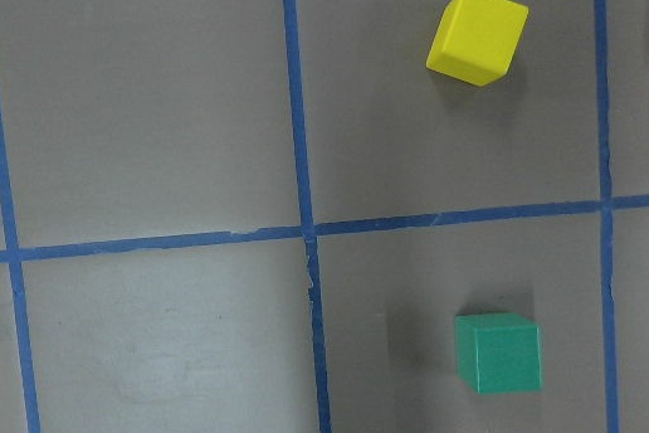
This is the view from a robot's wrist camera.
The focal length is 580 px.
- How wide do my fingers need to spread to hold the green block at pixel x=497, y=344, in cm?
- Just about 6.3 cm.
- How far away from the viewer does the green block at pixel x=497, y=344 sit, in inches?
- Looks like 17.0 in.
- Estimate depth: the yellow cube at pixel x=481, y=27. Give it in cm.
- I'd say 41.2 cm.
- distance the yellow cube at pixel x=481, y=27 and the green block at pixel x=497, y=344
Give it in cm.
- Looks like 23.0 cm.
